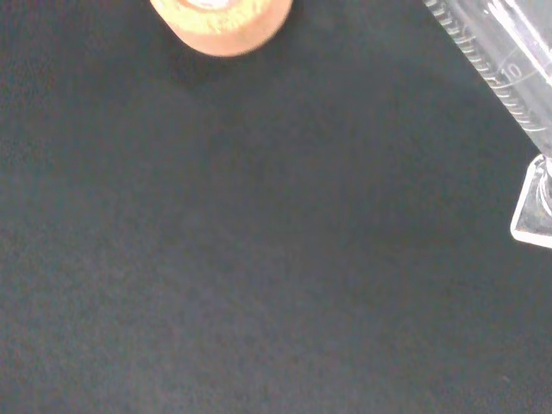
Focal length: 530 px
Prompt: What distance separates pixel x=87, y=401 from the camera (cm)? Leave out the unit.
Response: 30.0

Prompt: what depth is pixel x=328, y=167 at
I need it in cm. Leave out the unit.
Response: 29.1

Prompt: Which is further off, pixel x=27, y=164 or pixel x=515, y=199?
Response: pixel x=27, y=164

Prompt: Measure how far pixel x=7, y=183 and pixel x=27, y=164 are from each other. I need it in cm. Leave out the unit.
Response: 1.7

